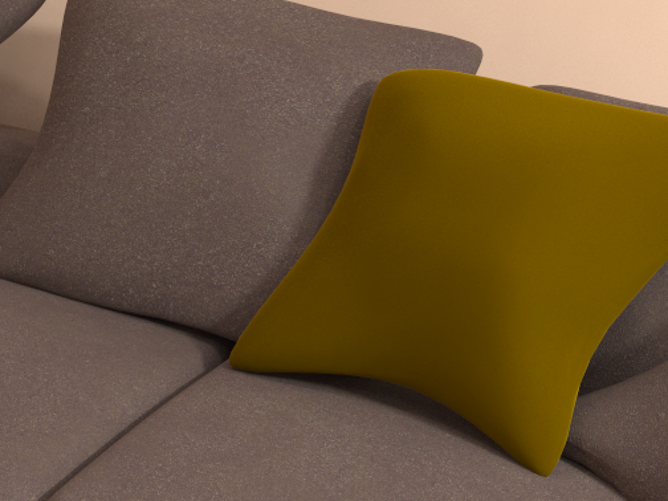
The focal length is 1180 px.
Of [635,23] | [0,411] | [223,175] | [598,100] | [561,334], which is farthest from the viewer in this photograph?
[635,23]

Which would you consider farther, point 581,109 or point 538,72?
point 538,72

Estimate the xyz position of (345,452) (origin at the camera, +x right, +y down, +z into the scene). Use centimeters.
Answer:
(1, 25, 146)

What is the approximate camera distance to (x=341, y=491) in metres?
1.34

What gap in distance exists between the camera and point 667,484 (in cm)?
140

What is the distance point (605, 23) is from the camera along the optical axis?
2.42 meters

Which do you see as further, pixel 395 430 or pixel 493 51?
pixel 493 51

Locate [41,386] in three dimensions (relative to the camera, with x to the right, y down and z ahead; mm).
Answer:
(-378, 175, 1495)

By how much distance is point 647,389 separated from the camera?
1.53 metres

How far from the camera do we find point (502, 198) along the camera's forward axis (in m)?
1.57

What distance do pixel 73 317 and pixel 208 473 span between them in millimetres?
594

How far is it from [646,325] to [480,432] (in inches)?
11.8

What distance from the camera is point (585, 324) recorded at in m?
1.54

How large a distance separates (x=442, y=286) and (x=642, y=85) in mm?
1047

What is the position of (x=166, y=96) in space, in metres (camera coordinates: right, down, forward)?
(-0.28, -0.25, 1.93)

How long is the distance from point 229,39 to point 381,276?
576 millimetres

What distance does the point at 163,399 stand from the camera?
1640 mm

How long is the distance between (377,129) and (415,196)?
0.19 m

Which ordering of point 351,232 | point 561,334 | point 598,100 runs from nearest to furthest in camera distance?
point 561,334 → point 351,232 → point 598,100

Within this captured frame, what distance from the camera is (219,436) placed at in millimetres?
1452

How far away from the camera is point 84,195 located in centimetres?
193

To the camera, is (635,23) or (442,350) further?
(635,23)

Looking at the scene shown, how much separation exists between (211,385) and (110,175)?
44 centimetres
